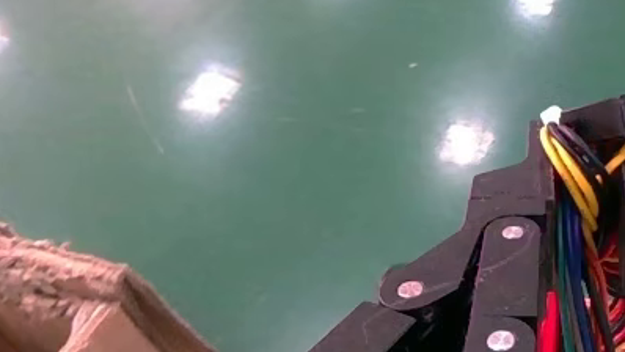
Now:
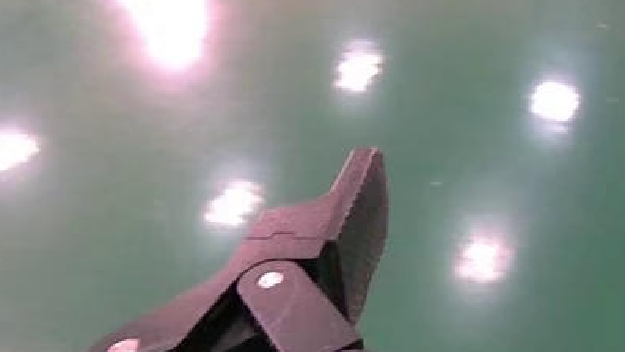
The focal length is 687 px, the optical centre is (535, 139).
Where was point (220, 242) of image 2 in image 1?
[200, 128]
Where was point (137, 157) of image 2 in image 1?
[103, 41]
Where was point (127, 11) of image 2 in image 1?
out of view
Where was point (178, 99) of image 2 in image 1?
out of view
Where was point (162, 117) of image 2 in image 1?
out of view
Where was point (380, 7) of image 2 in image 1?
out of view
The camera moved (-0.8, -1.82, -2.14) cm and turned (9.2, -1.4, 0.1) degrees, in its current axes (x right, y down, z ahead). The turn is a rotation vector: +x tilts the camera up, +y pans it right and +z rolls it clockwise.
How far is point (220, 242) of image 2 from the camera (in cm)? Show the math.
In image 1: (200, 128)
Lens distortion: small
With the camera's turn undone = (200, 128) rotated by (-9.2, 1.4, -0.1) degrees = (217, 239)
Parallax in x = 217 − 220 = -3 px, too small to triangulate
Depth ≈ 167.4 cm
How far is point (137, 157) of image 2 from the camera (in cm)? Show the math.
In image 1: (103, 41)
Lens distortion: small
With the camera's turn undone = (103, 41) rotated by (-9.2, 1.4, -0.1) degrees = (130, 153)
Parallax in x = 130 − 137 = -7 px, too small to triangulate
Depth ≈ 192.1 cm
